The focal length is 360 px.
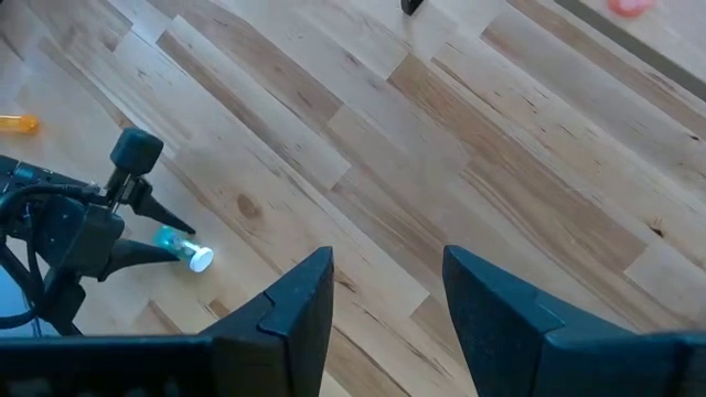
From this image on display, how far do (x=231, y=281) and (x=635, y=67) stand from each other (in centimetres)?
45.7

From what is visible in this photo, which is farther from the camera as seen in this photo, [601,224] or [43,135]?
[43,135]

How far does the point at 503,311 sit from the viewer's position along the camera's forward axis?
2.84 inches

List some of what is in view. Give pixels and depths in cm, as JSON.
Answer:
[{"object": "green bottle", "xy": [182, 248], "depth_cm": 37.7}, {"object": "table", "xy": [463, 156], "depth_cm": 35.6}]

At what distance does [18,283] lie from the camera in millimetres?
424

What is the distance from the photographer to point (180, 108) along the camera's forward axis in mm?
405

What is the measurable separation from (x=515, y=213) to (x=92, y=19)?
53.9cm

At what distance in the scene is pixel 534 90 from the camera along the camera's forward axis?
0.349m

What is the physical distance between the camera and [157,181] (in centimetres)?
40.5

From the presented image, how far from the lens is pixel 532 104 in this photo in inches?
13.72

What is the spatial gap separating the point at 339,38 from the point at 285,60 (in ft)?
0.207

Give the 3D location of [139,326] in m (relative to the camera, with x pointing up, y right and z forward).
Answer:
(-0.144, -0.249, 0.400)

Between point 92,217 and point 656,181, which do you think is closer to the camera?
point 92,217

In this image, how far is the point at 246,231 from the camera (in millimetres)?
385

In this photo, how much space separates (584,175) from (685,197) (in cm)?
8.9

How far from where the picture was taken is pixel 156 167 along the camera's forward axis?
40.7 cm

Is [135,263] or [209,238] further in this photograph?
[209,238]

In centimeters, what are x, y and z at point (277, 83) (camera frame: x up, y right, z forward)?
(12.6, -9.0, 38.7)
